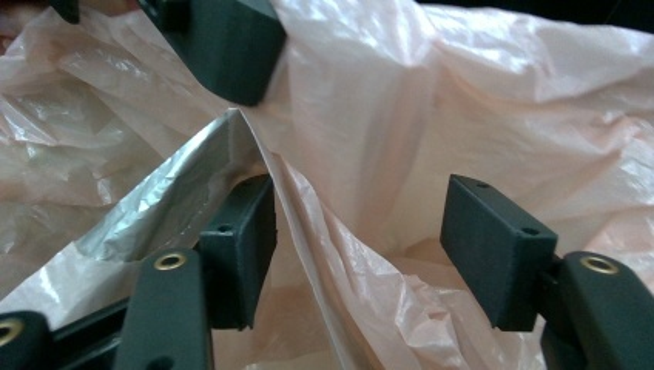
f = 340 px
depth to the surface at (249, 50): 6.4 centimetres
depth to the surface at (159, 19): 7.2 centimetres
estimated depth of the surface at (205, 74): 7.1 centimetres
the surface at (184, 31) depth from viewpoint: 7.3 centimetres
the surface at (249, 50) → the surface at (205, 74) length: 1.3 centimetres
